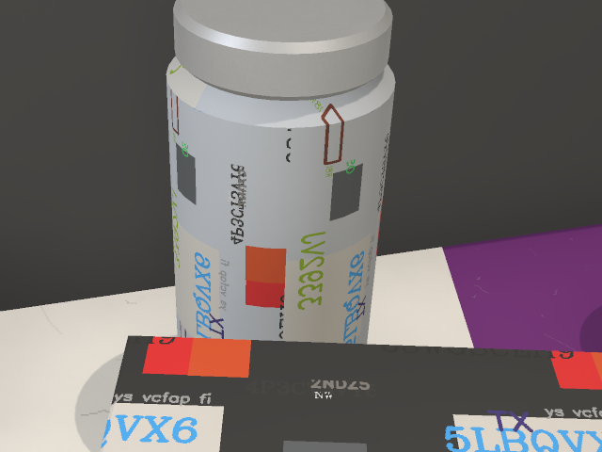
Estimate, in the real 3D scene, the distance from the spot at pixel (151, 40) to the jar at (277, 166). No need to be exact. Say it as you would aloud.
Ninety-two millimetres
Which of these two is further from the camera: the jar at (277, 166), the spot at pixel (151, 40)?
The spot at pixel (151, 40)
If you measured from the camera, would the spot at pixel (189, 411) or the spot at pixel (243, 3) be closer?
The spot at pixel (189, 411)
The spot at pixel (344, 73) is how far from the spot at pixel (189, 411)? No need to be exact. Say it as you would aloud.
Eighty-seven millimetres
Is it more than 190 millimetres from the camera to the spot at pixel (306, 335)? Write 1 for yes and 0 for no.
1
